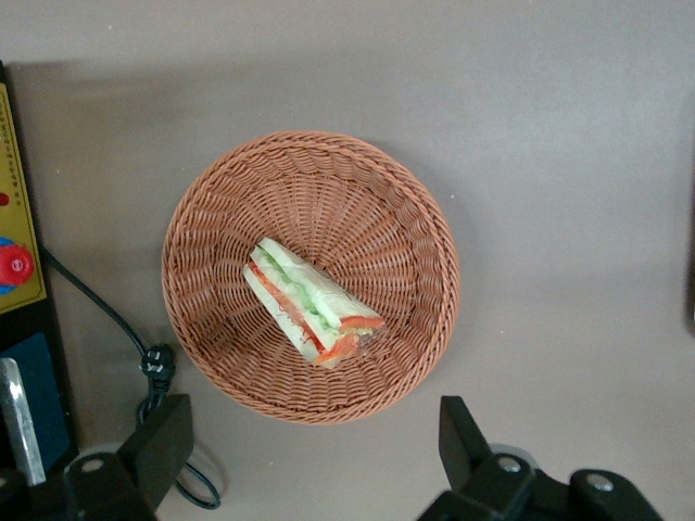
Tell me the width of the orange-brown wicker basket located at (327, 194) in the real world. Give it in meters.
Roughly 0.288 meters
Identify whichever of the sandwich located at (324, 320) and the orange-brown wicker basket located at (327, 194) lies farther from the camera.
The orange-brown wicker basket
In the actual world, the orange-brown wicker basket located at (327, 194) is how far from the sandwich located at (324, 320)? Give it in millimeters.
Roughly 142 millimeters
